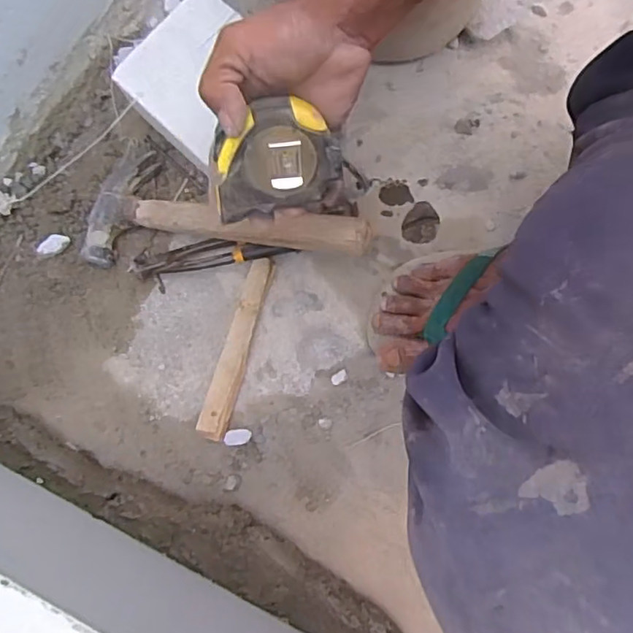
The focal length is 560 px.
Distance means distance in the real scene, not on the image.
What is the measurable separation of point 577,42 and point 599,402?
0.64 m

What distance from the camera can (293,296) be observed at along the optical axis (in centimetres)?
57.9

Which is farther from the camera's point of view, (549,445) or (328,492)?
(328,492)

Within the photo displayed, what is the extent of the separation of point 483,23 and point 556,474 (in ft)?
2.11

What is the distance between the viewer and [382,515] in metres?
0.51

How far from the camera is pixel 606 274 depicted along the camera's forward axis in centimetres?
16.4

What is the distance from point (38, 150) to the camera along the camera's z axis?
637 millimetres

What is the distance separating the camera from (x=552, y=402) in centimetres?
13.6

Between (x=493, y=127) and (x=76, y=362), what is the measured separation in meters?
0.51

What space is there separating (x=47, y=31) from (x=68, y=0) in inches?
1.63

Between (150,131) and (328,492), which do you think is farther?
(150,131)

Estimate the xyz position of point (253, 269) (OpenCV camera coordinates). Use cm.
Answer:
(-6.5, -4.9, 58.3)

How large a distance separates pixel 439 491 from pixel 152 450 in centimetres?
45.1

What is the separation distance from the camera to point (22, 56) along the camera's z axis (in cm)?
58.0

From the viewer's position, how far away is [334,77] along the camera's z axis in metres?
0.40

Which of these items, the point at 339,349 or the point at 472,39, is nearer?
the point at 339,349

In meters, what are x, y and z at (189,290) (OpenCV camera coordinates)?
(-0.133, -0.027, 0.588)

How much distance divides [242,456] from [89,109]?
431 mm

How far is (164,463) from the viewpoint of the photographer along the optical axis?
54.0 centimetres

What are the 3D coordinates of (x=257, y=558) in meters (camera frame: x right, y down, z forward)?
(-0.050, 0.207, 0.477)

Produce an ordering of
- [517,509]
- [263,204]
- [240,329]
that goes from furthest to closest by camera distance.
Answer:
[240,329]
[263,204]
[517,509]

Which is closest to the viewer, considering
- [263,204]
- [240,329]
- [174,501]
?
[263,204]

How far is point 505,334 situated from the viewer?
0.535 ft
